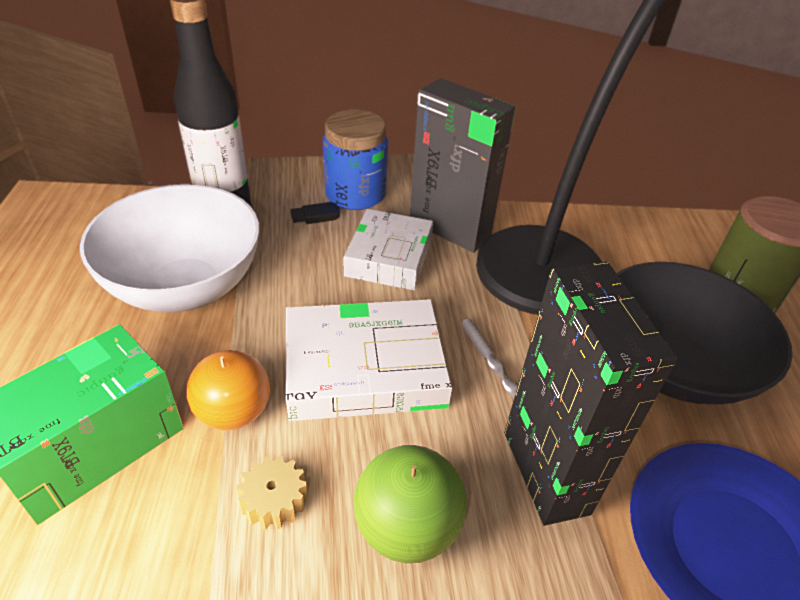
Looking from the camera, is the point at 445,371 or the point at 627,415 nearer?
the point at 627,415

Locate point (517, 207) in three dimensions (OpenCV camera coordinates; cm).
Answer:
(14.1, -11.1, 75.5)

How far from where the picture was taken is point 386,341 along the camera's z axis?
1.800 ft

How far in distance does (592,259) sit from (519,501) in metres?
0.290

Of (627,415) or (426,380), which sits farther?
(426,380)

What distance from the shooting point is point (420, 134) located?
640mm

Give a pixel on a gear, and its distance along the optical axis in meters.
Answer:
(272, 492), 0.453 meters

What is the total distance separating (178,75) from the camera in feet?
1.977

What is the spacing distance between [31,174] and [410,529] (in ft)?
4.937

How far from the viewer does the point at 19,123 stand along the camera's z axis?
1.421m

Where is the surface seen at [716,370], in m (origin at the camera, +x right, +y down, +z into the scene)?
(0.291, 0.065, 0.579)

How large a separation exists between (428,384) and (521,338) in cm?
12.8

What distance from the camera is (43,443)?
41.2 cm

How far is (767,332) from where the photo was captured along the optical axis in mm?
570

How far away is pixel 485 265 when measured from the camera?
64.5 cm

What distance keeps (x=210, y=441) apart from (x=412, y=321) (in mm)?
199

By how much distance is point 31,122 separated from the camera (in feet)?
4.584

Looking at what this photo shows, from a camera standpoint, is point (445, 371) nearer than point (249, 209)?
Yes
